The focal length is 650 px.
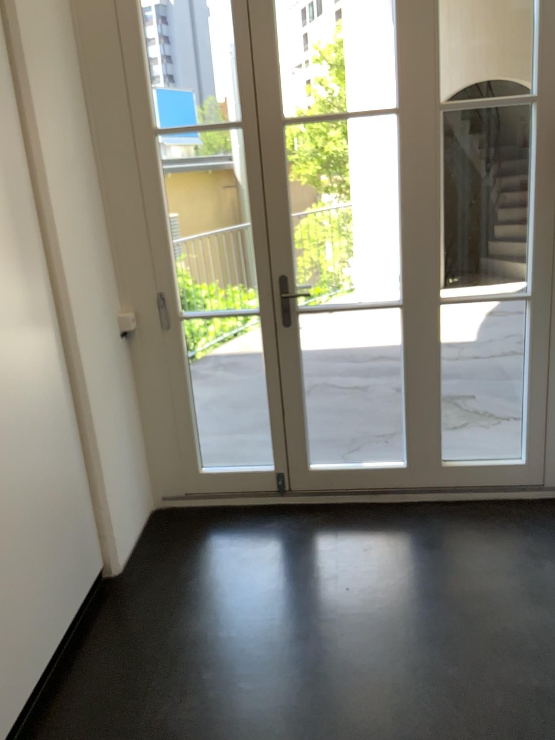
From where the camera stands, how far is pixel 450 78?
256 centimetres

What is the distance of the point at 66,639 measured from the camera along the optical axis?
2.27m

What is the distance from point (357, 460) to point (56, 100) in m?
2.13

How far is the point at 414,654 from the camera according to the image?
213cm

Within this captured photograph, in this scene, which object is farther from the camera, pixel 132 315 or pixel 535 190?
pixel 132 315

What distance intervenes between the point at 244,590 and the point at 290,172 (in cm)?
170

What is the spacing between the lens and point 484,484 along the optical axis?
3.02 m

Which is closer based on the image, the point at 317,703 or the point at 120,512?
the point at 317,703

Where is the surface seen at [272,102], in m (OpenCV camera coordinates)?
(-0.02, -1.08, 2.63)

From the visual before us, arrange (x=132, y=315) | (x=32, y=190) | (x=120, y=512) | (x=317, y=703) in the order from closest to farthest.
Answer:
(x=317, y=703), (x=32, y=190), (x=120, y=512), (x=132, y=315)

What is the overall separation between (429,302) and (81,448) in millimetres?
1553

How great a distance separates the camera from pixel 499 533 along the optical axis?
9.13 ft

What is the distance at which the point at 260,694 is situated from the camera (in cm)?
203

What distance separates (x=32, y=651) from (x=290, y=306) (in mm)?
1648

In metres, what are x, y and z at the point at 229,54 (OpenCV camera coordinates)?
(-0.19, -1.26, 2.60)

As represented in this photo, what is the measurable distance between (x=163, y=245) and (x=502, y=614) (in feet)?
6.55

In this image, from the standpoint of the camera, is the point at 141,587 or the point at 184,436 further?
the point at 184,436

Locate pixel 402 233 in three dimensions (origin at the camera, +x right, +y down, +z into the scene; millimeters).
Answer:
(522, -571, 2715)

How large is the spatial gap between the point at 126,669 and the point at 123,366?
1.28m

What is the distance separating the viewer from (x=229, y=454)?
317 centimetres

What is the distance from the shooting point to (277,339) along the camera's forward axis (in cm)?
293

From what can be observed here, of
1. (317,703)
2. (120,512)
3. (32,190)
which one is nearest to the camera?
(317,703)

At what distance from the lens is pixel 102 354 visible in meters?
2.63
